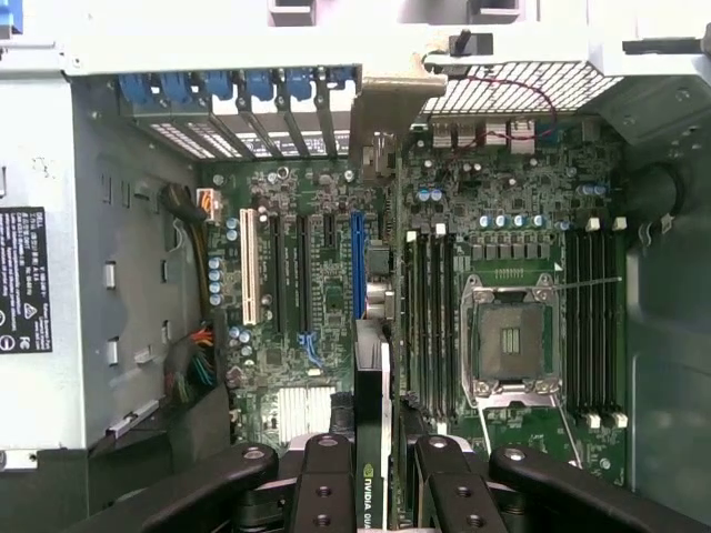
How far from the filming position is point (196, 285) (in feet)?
1.074

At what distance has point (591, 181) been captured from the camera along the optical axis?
334mm

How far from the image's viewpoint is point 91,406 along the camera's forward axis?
0.198m

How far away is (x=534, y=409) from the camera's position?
0.338 metres

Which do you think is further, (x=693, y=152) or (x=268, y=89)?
(x=693, y=152)

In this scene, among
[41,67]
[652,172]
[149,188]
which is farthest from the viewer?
[652,172]

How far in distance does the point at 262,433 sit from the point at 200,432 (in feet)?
0.270

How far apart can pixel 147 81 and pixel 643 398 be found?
0.384m

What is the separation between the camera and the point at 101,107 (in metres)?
0.211

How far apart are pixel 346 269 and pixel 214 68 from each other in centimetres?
18.1

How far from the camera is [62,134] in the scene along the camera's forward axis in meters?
0.189

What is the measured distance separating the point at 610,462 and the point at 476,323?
15.4 cm

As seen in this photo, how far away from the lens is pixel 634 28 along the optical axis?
0.200 meters

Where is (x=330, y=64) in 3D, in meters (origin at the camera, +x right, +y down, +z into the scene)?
(-0.010, -0.088, 0.185)

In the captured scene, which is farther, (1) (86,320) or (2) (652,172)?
(2) (652,172)

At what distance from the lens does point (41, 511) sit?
192 millimetres

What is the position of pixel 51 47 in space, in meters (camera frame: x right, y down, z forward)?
(-0.130, -0.096, 0.186)

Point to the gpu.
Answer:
(374,379)
